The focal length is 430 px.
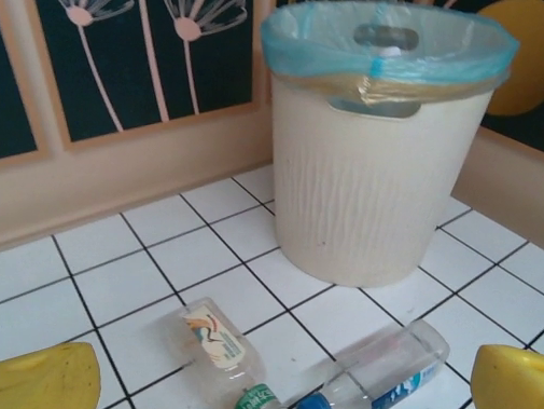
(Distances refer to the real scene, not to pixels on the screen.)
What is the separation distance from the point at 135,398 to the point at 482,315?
16.24 inches

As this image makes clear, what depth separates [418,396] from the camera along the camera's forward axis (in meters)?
0.429

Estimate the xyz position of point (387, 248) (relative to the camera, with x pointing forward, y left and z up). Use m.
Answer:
(0.509, -0.139, -0.053)

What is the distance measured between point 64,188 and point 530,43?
72.7 cm

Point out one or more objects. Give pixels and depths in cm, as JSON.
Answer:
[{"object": "bag liner", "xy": [292, 40], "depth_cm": 40.1}, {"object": "blue-capped bottle", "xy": [378, 375], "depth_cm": 42.1}, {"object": "green-capped bottle", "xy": [219, 348], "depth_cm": 40.1}]

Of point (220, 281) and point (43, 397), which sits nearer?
point (43, 397)

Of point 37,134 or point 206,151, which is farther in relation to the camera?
point 206,151

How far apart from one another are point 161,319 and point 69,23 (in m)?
0.383

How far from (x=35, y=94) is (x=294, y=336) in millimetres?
446

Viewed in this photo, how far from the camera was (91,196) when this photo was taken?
66.4 cm

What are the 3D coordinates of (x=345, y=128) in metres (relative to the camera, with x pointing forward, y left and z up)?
(0.415, -0.071, 0.073)

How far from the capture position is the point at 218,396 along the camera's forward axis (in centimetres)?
39.3

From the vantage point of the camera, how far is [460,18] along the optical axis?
1.653 feet

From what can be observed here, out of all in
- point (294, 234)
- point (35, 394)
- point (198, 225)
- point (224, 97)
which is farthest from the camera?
point (224, 97)

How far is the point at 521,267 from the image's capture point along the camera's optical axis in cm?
59.6

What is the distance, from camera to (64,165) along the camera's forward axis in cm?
61.7

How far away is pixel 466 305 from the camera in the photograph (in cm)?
53.3

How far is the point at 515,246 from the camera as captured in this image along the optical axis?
2.081 feet
